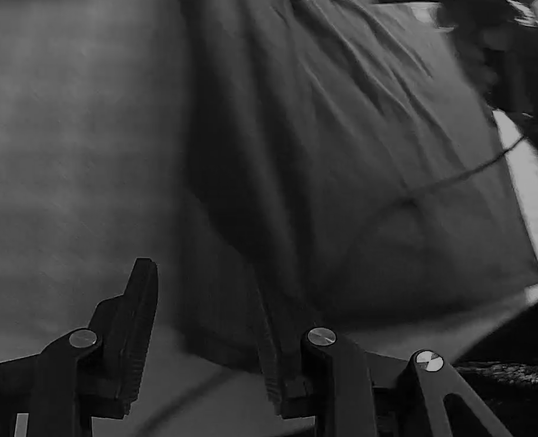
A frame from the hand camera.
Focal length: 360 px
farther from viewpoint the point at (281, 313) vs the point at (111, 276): the point at (111, 276)
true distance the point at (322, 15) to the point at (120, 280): 12.4 inches
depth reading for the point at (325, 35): 12.8 inches
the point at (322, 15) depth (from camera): 13.0 inches
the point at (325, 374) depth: 3.0 inches
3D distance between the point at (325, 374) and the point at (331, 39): 13.0 inches
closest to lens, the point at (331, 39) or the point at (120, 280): the point at (120, 280)
